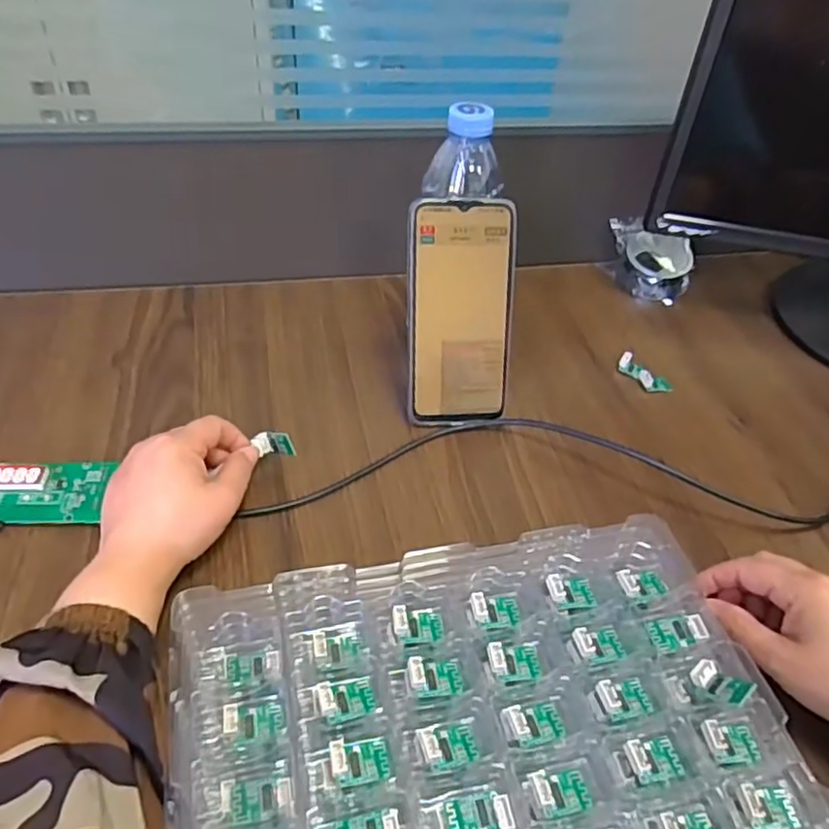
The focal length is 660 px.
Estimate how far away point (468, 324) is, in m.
0.484
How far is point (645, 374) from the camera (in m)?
0.564
